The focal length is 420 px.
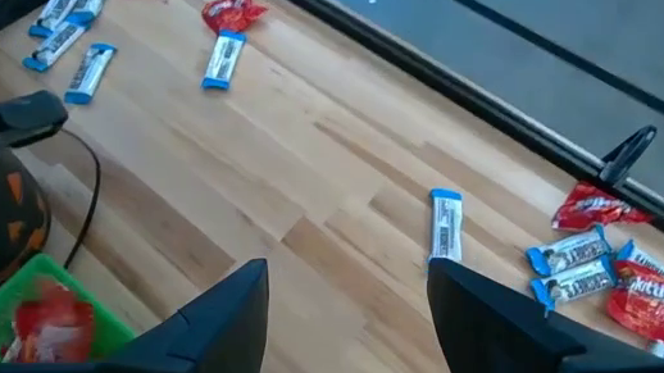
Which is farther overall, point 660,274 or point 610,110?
point 610,110

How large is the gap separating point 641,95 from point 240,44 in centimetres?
185.7

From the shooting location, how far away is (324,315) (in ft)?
1.298

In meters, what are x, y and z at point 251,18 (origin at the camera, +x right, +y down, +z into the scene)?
(-0.109, -0.227, 0.567)

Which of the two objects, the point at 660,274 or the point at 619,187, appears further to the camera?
the point at 619,187

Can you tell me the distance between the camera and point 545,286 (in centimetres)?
41.8

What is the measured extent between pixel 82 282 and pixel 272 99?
28.9 centimetres

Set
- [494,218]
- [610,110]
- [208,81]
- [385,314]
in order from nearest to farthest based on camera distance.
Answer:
1. [385,314]
2. [494,218]
3. [208,81]
4. [610,110]

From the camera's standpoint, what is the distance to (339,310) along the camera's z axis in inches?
15.70

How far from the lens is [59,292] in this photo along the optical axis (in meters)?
0.341

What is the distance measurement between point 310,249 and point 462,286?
34.6 cm

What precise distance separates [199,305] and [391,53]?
519 millimetres

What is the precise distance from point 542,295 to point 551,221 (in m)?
0.090

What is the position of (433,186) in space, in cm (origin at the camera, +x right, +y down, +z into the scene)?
(11.4, 0.0, 47.1)

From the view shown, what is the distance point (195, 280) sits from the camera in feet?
1.318

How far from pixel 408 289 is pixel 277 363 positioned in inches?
5.73

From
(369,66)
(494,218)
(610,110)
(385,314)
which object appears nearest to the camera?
(385,314)

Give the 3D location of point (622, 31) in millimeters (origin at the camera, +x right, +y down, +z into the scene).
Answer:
(1302, -695, 1930)

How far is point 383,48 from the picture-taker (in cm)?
54.8

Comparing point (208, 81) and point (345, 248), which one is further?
point (208, 81)

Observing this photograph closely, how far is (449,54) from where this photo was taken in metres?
1.788

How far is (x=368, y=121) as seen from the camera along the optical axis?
0.506m

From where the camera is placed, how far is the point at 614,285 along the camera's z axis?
428 millimetres
